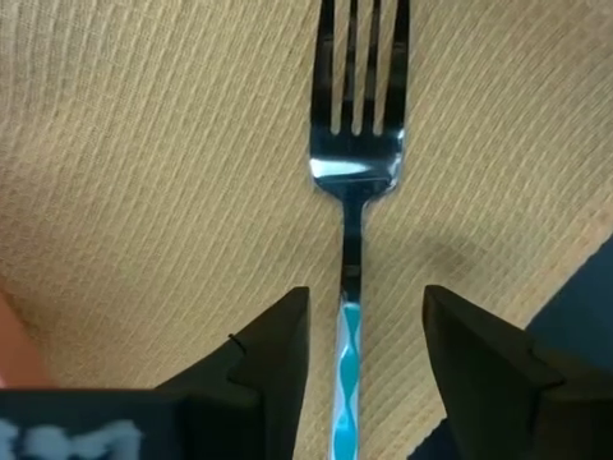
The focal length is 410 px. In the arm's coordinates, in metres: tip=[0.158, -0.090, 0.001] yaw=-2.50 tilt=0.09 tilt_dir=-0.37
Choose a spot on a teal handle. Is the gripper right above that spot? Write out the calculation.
Teal handle: pixel (346, 371)
Spot straight below the gripper: (365, 295)
Offset right in the image ≈ -0.005 m
Offset up in the image ≈ -0.023 m
Image right, in the arm's axes = (cos(yaw), sin(yaw)) = (cos(-2.50), sin(-2.50)) = (-0.801, -0.598)
Image up, in the arm's axes = (-sin(yaw), cos(yaw)) = (0.598, -0.801)
Move = offset right × image right + offset up × image up = -0.005 × (-0.801, -0.598) + (-0.023) × (0.598, -0.801) = (-0.010, 0.021) m
Target = tip + move = (0.158, -0.090) + (-0.010, 0.021) = (0.148, -0.069) m
Length of the move = √((-0.010)² + 0.021²) = 0.023 m
Lined up (within 0.02 m)? 0.023 ≥ 0.02, so no
